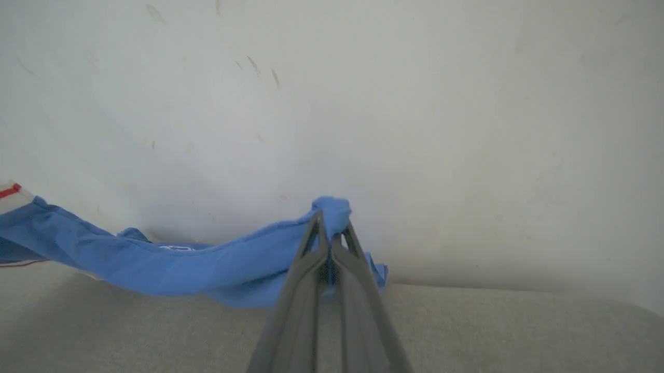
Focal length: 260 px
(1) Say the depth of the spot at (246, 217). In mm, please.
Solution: Its depth is about 363 mm.
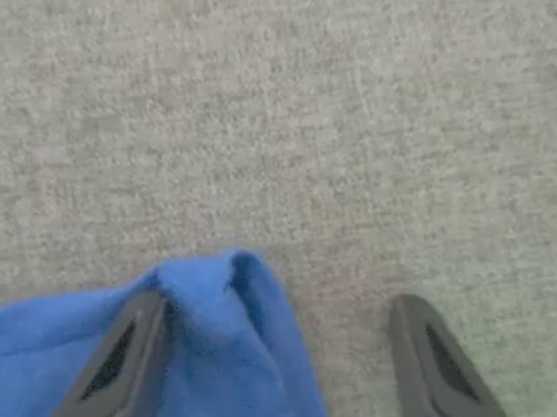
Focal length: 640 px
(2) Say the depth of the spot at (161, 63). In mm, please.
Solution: Its depth is about 113 mm.
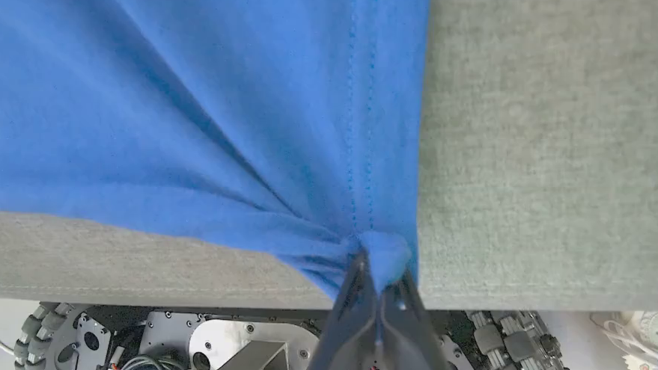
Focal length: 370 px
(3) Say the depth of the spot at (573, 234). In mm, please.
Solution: Its depth is about 102 mm.
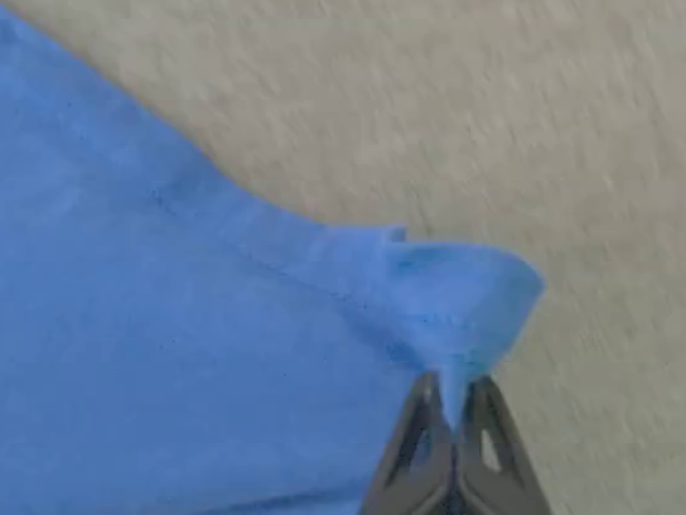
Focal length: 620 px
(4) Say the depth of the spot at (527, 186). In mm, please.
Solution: Its depth is about 163 mm.
